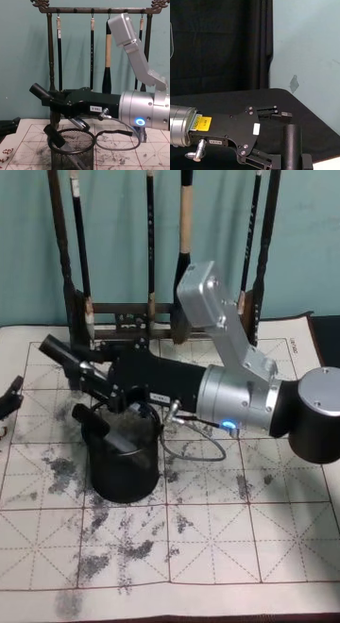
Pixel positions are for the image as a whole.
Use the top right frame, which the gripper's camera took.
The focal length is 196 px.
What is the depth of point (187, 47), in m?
0.748
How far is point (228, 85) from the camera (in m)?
0.906
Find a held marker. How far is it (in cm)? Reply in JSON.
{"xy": [292, 144], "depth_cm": 16.6}
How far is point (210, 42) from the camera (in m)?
0.786
